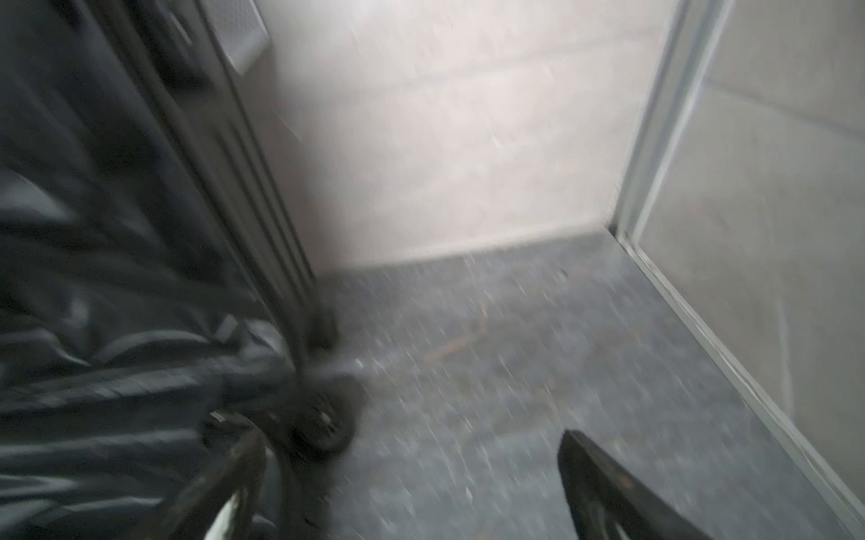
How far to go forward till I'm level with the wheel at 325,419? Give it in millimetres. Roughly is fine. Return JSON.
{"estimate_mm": 135}

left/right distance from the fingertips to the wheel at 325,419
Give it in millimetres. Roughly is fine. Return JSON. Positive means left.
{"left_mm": 90}

